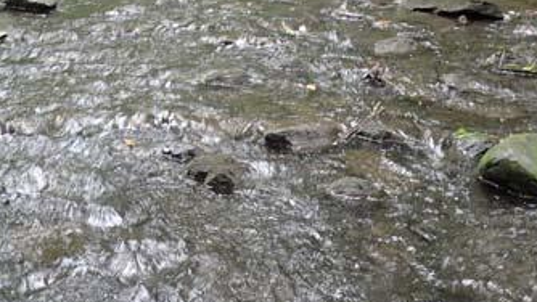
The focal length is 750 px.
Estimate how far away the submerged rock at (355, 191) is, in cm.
446.9
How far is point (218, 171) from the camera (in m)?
4.586
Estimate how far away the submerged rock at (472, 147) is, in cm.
503.5
